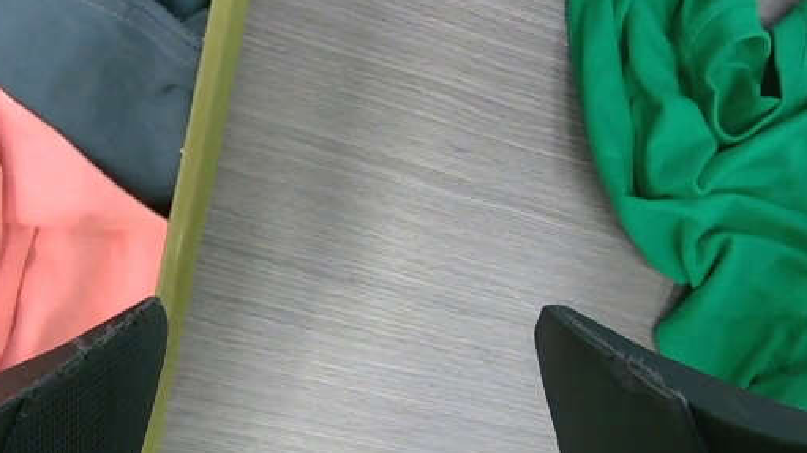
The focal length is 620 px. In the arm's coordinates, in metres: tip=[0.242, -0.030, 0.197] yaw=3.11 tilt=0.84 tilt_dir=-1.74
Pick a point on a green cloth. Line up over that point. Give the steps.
Green cloth: pixel (733, 125)
Spot straight below the gripper: (307, 256)
Error right in the image ≈ 0.228 m
Error up in the image ≈ 0.070 m
Image right, in the arm's axes = (cos(yaw), sin(yaw)) = (cos(3.11), sin(3.11)) = (-1.000, 0.032)
Image up, in the arm's axes = (-sin(yaw), cos(yaw)) = (-0.032, -1.000)
Move = error right × image right + error up × image up = 0.228 × (-1.000, 0.032) + 0.070 × (-0.032, -1.000) = (-0.230, -0.063) m
Target = tip + move = (0.242, -0.030) + (-0.230, -0.063) = (0.012, -0.093) m
Distance to move = √((-0.230)² + (-0.063)²) = 0.238 m
Already lined up (within 0.02 m)? 0.238 ≥ 0.02, so no
